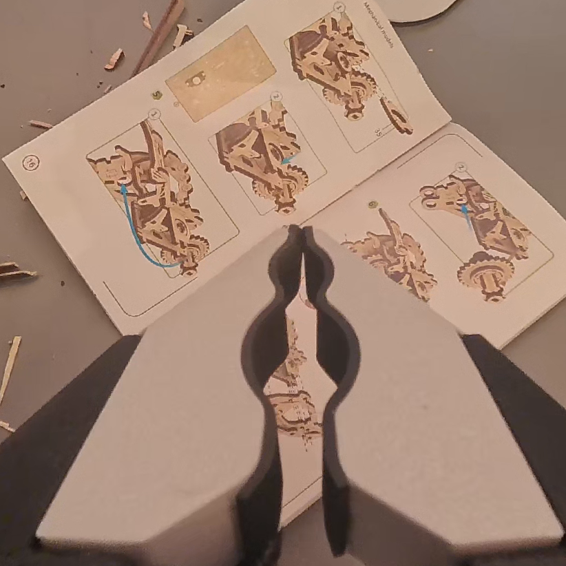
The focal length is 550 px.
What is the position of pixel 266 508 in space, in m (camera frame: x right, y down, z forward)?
(-0.002, 0.030, 0.075)

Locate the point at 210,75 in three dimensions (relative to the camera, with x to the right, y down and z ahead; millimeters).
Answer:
(-29, -86, 229)

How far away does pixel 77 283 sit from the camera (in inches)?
8.84

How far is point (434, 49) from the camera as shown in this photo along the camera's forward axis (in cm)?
25.6

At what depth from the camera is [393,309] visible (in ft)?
0.33

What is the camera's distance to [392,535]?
0.223 feet

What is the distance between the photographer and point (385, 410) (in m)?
0.08

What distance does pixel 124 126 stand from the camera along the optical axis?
8.90 inches

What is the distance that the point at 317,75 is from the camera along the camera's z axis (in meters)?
0.23

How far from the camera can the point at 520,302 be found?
20.8 centimetres

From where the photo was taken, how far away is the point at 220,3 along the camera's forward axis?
0.27 m
